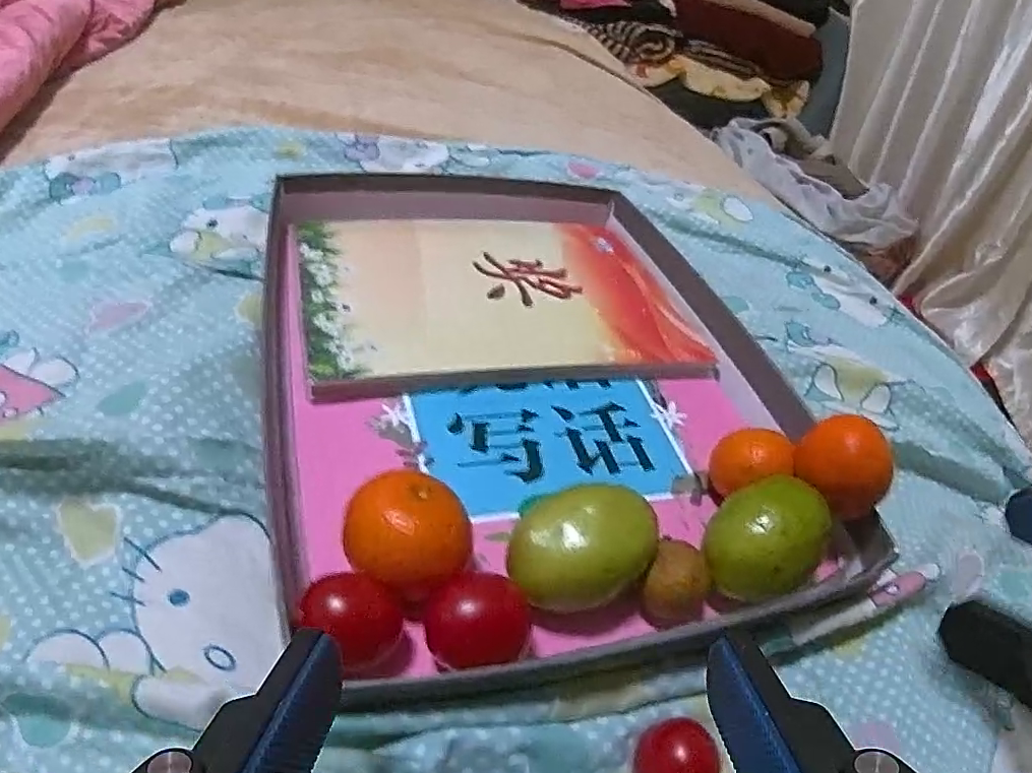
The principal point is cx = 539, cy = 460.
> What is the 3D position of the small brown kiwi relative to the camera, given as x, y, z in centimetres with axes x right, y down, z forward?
(4.7, 3.6, 19.9)
